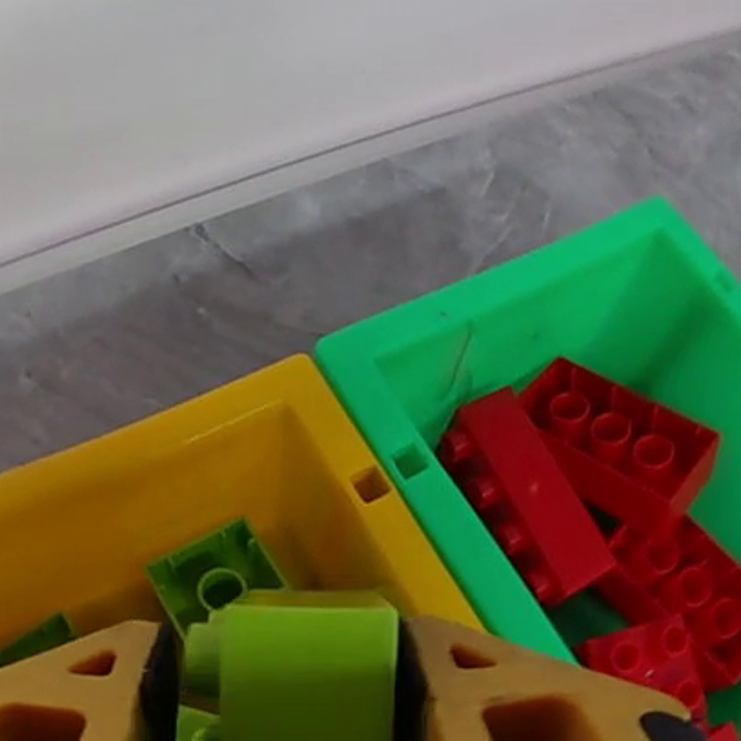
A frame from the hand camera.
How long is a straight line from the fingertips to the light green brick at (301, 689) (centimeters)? 1.6 centimeters.
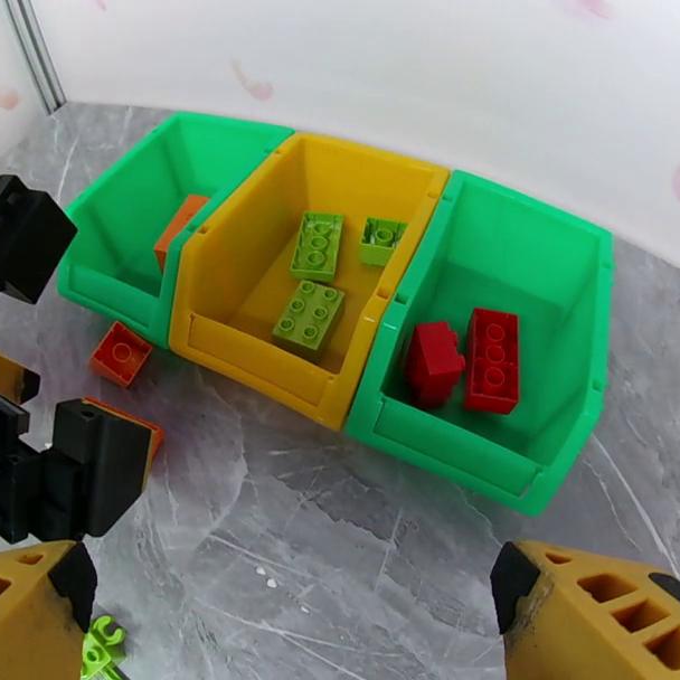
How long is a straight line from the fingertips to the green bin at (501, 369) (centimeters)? 22.3 centimeters.
